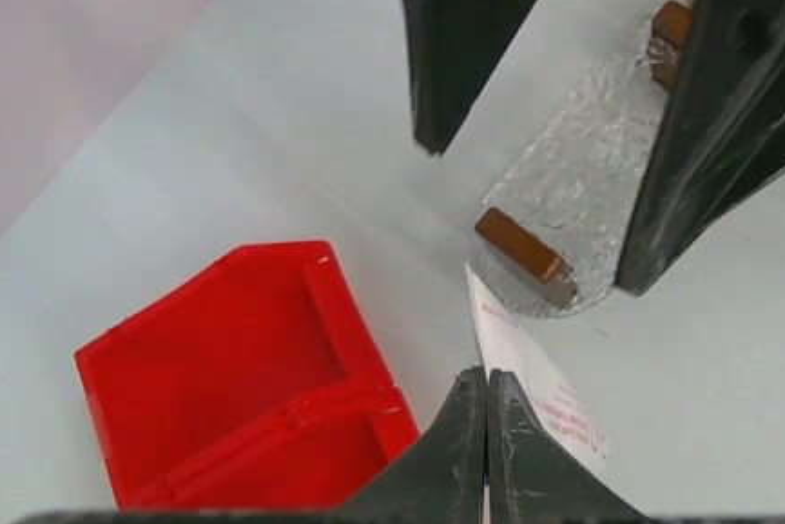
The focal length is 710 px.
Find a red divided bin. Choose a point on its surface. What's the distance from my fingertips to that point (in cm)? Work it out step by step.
Where the fingertips would meet: at (486, 374), depth ~ 14.9 cm
Red divided bin: at (245, 392), depth ~ 52.0 cm
Forward = object depth - fingertip depth = 52.0 - 14.9 = 37.1 cm
Right of the fingertips ~ -18.2 cm
Down from the fingertips ~ 5.8 cm
Straight-line distance = sqrt(forward**2 + right**2 + down**2) = sqrt(37.1**2 + (-18.2)**2 + 5.8**2) = 41.7 cm
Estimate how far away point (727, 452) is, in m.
0.441
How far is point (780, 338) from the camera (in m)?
0.451
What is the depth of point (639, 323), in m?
0.474
